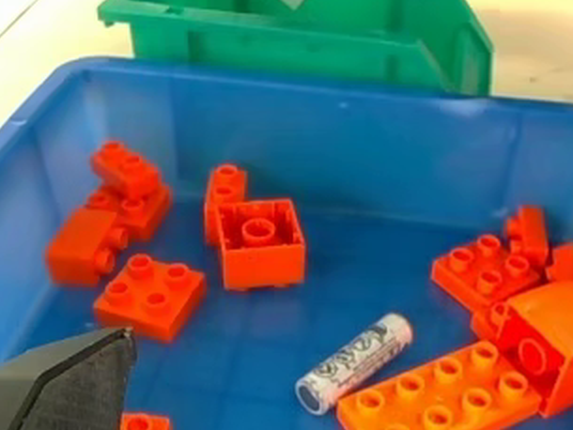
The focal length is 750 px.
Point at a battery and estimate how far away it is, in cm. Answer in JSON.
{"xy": [333, 378], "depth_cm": 23.6}
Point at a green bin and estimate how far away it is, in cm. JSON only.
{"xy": [367, 14], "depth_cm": 40.2}
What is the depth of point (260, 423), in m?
0.238
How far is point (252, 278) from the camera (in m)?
0.277
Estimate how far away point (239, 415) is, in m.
0.240
